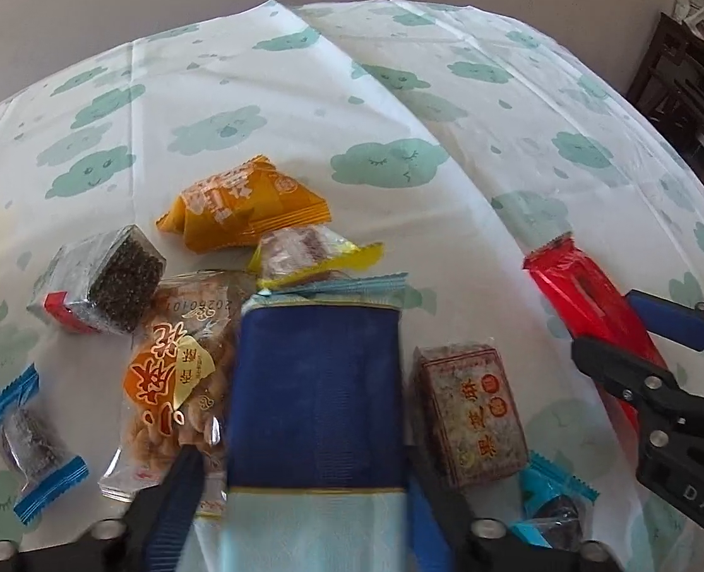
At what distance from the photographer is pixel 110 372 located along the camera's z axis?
0.14 meters

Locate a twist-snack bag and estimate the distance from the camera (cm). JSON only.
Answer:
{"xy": [170, 393], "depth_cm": 11.6}

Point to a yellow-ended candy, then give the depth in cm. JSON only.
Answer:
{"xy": [309, 254], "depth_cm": 13.5}

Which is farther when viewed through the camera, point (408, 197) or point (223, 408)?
point (408, 197)

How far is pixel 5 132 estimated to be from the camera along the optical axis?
0.26 metres

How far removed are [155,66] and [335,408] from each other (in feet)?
1.20

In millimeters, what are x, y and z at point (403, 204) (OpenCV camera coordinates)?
(28, -44, 203)

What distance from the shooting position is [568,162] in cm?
25.3

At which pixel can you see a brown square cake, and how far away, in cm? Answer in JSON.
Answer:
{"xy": [473, 418], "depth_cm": 12.0}

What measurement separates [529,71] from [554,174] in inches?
7.95

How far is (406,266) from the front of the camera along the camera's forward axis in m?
0.18

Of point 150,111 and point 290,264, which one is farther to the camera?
point 150,111

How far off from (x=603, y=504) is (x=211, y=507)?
0.535 feet

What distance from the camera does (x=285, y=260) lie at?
13.4cm

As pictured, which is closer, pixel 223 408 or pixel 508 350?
pixel 223 408

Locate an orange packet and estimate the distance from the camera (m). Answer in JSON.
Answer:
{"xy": [239, 203], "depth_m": 0.152}

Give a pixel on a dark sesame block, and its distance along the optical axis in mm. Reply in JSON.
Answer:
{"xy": [113, 285], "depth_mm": 122}

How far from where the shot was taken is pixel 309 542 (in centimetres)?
8.5

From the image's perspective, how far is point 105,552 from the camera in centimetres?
5.3

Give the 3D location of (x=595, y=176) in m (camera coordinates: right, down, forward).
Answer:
(0.188, -0.092, 0.250)

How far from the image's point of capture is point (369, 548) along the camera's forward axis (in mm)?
84

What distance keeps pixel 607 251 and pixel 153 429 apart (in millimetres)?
257
